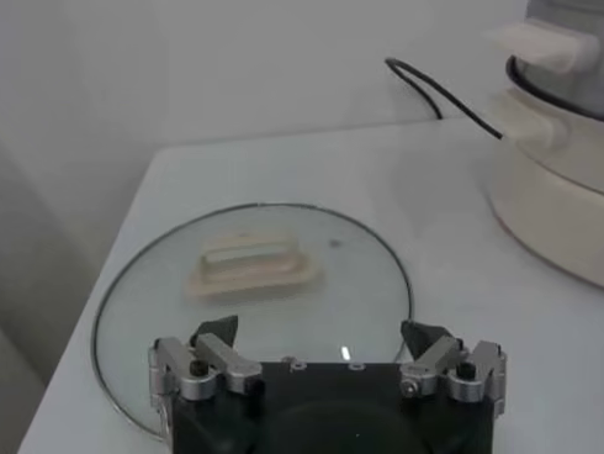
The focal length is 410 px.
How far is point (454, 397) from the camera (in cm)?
14.9
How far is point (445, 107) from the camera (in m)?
0.645
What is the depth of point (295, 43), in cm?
55.9
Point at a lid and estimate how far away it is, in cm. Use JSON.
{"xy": [285, 265], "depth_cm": 34.5}
